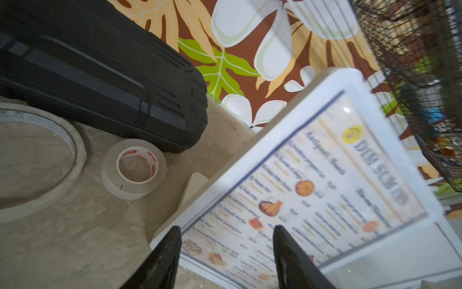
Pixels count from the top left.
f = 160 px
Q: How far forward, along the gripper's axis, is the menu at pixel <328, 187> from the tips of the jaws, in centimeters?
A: around 3.6 cm
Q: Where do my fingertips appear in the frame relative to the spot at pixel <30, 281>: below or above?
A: above
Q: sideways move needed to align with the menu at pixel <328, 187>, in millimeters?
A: 77 mm right
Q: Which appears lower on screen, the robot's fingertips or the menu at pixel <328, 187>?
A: the robot's fingertips
